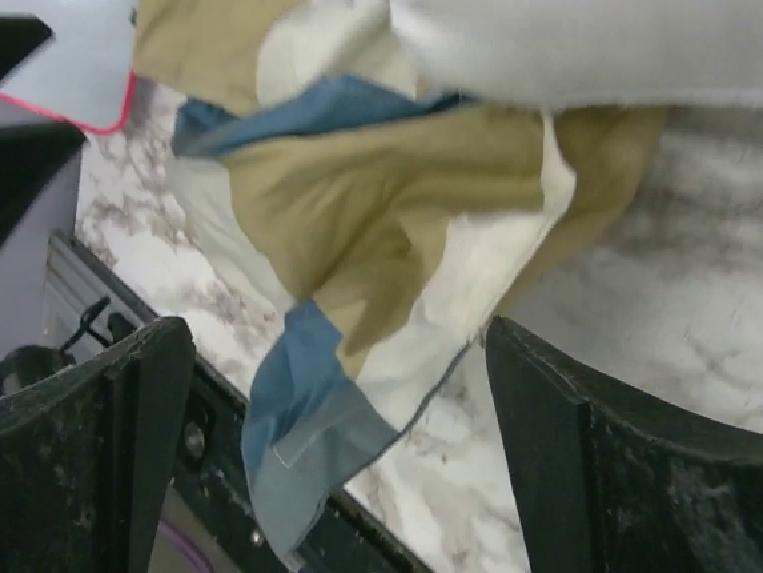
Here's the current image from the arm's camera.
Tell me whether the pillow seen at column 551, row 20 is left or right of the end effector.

I'd say right.

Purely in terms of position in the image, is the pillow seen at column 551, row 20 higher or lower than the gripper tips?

The pillow seen at column 551, row 20 is higher in the image.

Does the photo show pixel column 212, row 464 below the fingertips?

Yes.

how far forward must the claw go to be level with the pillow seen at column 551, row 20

Roughly 57 millimeters.

